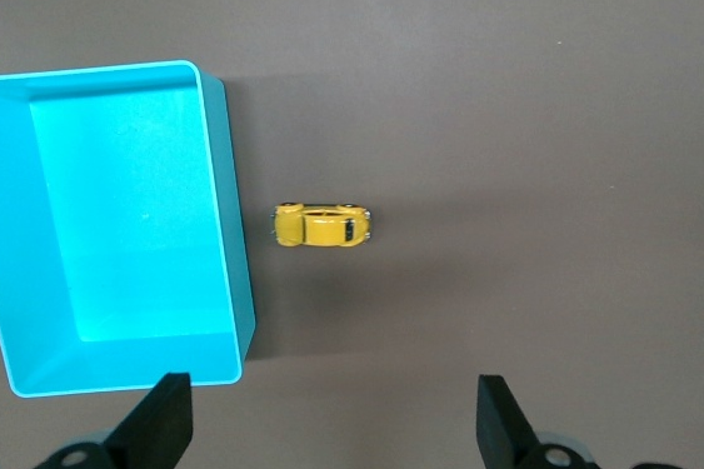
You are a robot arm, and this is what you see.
- grip width for the bright yellow beetle car: 4.6 cm
- the bright yellow beetle car size along longest axis: 10.7 cm
- the bright yellow beetle car distance from lens: 53.0 cm
